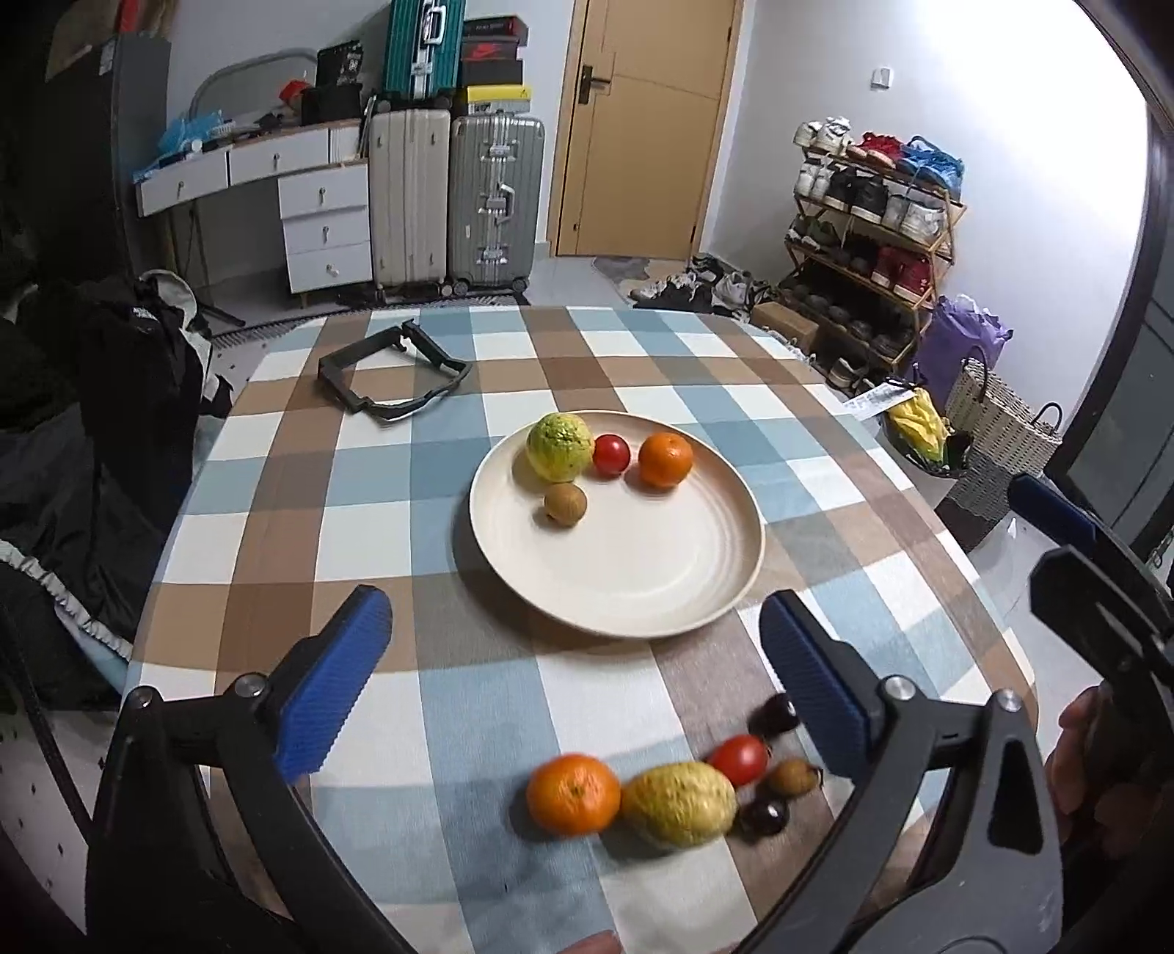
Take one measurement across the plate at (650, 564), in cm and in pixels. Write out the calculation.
True size ≈ 19.7 cm
Edges: (473, 481), (758, 567)
Size in the image = sqrt((758 - 473)^2 + (567 - 481)^2) = 298 px
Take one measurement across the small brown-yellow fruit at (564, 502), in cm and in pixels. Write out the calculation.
True size ≈ 2.9 cm
Edges: (549, 487), (581, 519)
Size in the image = sqrt((581 - 549)^2 + (519 - 487)^2) = 45 px
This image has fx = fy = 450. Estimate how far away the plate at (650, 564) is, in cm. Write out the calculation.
Distance from the camera = focal length * true size / size in the image = 450 * 19.7 / 298 = 29.7 cm
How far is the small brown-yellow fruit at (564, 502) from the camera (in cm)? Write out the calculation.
Distance from the camera = focal length * true size / size in the image = 450 * 2.9 / 45 = 29.0 cm
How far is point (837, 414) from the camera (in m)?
0.484
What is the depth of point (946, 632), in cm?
25.7
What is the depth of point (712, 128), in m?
2.021
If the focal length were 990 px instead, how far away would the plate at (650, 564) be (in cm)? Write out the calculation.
Distance from the camera = focal length * true size / size in the image = 990 * 19.7 / 298 = 65.4 cm
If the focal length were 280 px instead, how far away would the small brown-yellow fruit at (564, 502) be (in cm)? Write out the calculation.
Distance from the camera = focal length * true size / size in the image = 280 * 2.9 / 45 = 18.0 cm
